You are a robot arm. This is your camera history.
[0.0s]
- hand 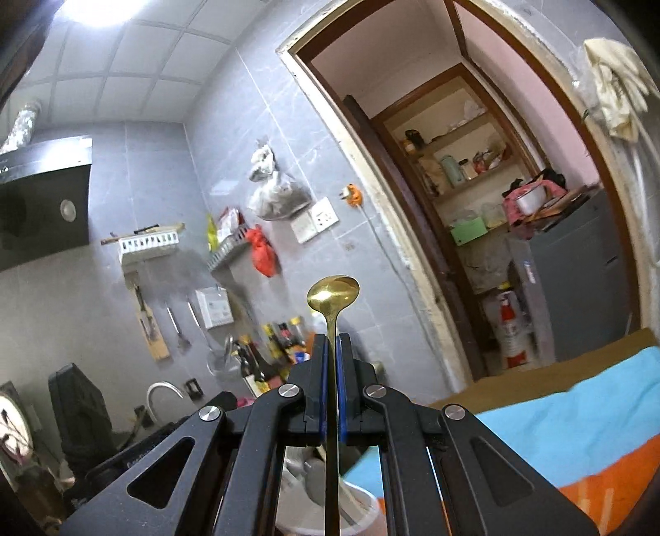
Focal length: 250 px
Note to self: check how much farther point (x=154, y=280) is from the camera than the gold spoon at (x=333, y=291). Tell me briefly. 27.6 inches behind.
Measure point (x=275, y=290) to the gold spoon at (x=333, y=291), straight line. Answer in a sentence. It comes to 34.4 inches.
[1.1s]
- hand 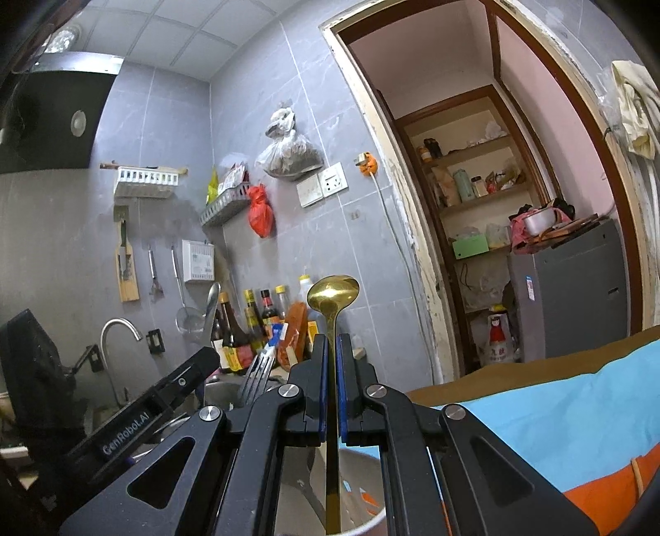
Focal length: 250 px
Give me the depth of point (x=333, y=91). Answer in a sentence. I'd estimate 27.3 inches.
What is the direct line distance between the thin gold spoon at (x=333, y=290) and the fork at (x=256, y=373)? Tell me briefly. Roughly 26.9 inches.
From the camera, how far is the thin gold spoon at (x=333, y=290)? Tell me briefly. Roughly 5.8 inches.
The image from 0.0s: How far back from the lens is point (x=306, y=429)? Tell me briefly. Looks like 2.7 inches.
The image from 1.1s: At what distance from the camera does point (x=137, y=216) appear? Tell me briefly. Depth: 28.9 inches.
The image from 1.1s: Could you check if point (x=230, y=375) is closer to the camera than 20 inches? no
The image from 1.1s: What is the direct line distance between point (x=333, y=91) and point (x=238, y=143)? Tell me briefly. Approximately 19.7 inches.
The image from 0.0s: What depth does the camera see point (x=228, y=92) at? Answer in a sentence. That's 36.2 inches.
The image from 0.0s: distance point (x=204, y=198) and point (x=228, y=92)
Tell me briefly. Best guess: 22.3 inches.
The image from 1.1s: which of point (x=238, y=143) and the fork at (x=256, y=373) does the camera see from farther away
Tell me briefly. Point (x=238, y=143).
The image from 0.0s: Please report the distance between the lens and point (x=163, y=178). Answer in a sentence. I'd estimate 39.7 inches.
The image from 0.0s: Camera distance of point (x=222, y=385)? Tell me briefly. 35.0 inches, roughly.
